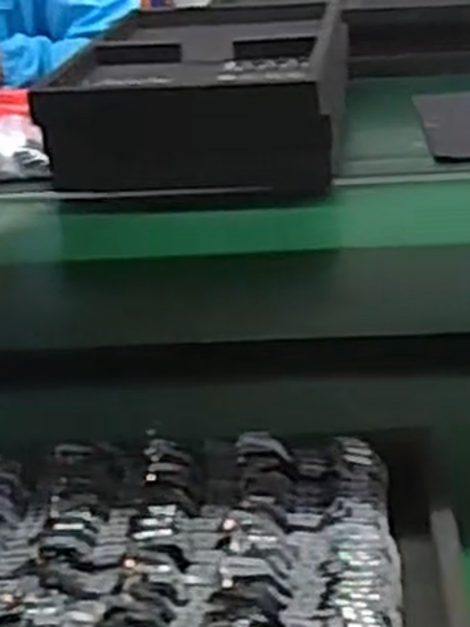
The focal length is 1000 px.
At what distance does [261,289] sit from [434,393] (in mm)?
206

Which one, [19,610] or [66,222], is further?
[66,222]

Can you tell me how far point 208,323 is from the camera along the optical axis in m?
1.046

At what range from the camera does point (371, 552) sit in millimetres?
507

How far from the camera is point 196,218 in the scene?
103.6 cm

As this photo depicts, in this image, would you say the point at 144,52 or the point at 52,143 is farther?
the point at 144,52

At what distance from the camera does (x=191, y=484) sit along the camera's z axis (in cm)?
56.2

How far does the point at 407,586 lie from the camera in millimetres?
510

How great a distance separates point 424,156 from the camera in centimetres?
106.0

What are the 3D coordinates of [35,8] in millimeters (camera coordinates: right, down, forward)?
(-287, -438, 1409)

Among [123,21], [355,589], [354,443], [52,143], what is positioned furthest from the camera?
[123,21]

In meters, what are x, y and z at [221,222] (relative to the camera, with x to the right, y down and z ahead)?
(-0.014, -0.095, 1.033)

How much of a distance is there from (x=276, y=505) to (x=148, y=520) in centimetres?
6.8

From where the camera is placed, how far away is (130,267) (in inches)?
41.51

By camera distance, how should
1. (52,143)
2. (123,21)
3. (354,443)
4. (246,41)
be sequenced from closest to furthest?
(354,443), (52,143), (246,41), (123,21)

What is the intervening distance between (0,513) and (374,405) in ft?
1.695

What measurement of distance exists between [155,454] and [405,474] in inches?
5.84

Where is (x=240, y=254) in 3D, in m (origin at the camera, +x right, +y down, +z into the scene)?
(0.006, -0.062, 1.037)

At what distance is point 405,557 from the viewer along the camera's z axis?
523 millimetres

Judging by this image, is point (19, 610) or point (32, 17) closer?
point (19, 610)

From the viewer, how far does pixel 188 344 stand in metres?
1.022

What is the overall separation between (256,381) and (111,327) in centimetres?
16.3

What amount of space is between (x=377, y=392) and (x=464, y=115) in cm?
36.5
